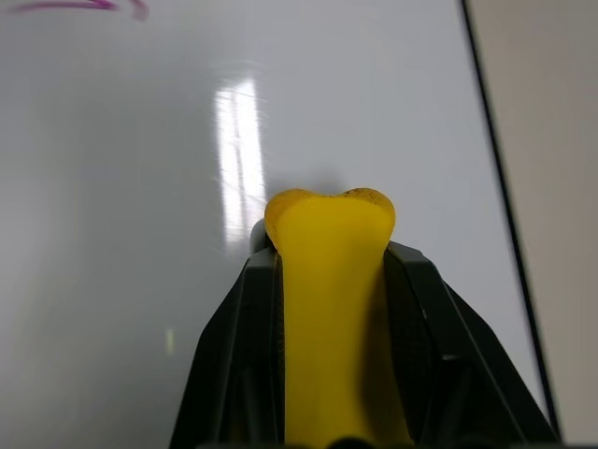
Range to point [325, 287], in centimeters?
8.8
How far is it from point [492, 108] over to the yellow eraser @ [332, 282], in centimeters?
9.4
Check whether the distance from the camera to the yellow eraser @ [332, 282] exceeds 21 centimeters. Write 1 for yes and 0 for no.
0
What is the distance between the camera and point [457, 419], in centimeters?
6.4
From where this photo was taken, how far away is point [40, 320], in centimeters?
9.4
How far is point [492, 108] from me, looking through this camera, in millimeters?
132
